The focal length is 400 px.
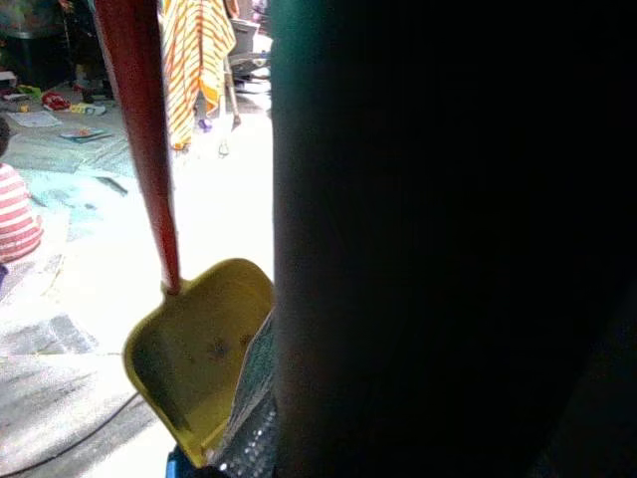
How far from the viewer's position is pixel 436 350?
6.0 centimetres

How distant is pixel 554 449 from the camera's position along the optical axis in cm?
7.3

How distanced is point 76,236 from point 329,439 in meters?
1.540

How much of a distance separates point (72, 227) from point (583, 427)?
161.1cm

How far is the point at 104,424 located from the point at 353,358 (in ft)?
3.280

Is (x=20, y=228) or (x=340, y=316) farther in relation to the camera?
(x=20, y=228)

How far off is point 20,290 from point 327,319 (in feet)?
4.471

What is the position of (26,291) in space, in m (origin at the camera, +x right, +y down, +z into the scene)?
(-0.817, 0.157, 1.130)

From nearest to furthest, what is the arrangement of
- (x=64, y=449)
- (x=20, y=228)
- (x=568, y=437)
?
(x=568, y=437) → (x=64, y=449) → (x=20, y=228)

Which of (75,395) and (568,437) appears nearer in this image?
(568,437)

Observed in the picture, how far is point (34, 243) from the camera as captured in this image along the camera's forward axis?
49.42 inches

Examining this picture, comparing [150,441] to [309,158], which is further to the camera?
[150,441]

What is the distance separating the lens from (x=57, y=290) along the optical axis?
3.780 feet

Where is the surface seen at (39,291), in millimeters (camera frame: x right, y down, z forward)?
(-786, 158, 1137)

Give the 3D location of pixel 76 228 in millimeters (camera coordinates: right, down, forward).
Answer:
(-841, -23, 1402)

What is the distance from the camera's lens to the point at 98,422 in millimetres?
863

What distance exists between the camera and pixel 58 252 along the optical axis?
128.5cm

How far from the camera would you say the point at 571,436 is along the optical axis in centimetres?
7.3

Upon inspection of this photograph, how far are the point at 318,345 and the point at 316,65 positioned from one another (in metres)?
0.040

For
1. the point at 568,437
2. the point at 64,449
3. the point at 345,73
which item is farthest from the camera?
the point at 64,449

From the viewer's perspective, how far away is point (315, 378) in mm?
62

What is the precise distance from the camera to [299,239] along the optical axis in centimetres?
6.2

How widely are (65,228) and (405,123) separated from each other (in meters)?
1.608
